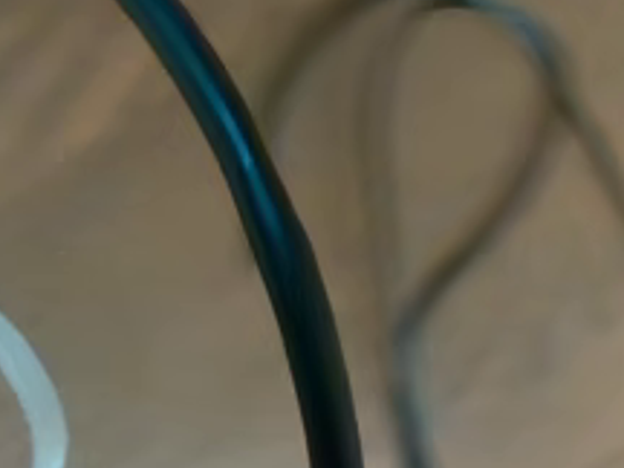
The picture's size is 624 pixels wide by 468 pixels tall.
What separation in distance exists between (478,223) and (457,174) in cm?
2.2

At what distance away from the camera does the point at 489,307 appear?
38.0 cm

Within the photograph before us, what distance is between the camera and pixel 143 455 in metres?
0.345

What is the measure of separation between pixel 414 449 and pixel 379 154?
0.388 ft

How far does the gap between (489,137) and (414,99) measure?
3.5 cm

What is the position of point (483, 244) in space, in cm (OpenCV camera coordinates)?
(7.1, 0.5, 38.3)

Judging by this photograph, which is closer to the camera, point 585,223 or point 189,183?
point 189,183

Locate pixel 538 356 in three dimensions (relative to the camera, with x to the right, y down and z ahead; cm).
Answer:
(9.4, 5.1, 38.2)

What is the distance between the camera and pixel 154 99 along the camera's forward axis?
14.32 inches

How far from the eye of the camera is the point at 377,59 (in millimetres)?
384

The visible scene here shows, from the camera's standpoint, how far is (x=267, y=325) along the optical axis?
36.1 cm

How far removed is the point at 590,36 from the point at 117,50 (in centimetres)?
19.8

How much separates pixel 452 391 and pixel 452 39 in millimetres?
144

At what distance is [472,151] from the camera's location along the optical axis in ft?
1.271

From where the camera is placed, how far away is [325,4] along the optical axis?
38.3 centimetres

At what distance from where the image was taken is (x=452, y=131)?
0.387 meters

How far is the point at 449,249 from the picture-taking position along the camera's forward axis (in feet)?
1.247

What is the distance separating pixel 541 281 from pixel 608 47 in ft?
0.350

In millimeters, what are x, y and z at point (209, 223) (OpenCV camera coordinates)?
(-39, -3, 362)

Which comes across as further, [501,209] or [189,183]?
[501,209]
